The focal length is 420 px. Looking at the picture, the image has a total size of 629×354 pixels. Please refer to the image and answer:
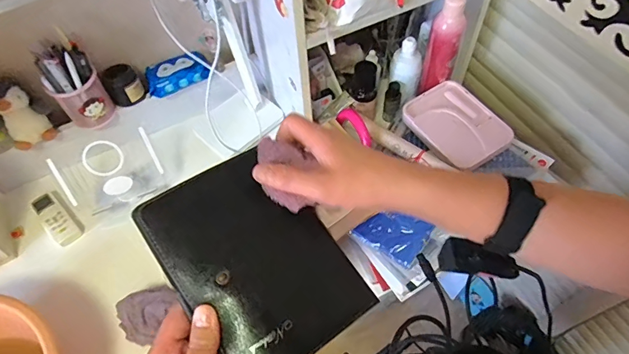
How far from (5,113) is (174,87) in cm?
28.2

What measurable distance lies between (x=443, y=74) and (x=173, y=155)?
1.862 feet

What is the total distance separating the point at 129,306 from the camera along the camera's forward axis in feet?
2.065

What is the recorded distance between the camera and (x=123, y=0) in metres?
0.762

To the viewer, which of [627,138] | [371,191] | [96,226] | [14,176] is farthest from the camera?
[14,176]

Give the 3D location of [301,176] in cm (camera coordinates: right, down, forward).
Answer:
(-1.1, -0.1, 35.2)

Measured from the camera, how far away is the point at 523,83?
0.819 meters

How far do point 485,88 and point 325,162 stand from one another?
0.692m

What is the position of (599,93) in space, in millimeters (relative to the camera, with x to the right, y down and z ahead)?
(464, -137, 678)

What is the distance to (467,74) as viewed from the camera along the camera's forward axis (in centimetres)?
95.1

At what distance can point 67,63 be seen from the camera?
2.250ft

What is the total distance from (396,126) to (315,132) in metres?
0.461

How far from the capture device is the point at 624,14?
1.920 ft

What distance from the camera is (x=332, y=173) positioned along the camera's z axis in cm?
34.7

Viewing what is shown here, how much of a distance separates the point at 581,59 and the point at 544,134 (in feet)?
0.583

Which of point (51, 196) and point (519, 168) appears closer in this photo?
point (519, 168)

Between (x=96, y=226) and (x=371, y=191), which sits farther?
(x=96, y=226)

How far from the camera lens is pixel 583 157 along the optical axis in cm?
75.8

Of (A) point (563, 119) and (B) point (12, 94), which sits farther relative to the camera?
(A) point (563, 119)

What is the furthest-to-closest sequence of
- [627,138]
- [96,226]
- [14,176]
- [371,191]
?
[14,176], [96,226], [627,138], [371,191]

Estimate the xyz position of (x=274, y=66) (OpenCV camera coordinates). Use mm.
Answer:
(-76, -211, 797)

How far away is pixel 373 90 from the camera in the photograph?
2.649 ft

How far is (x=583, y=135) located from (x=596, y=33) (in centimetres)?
18.6
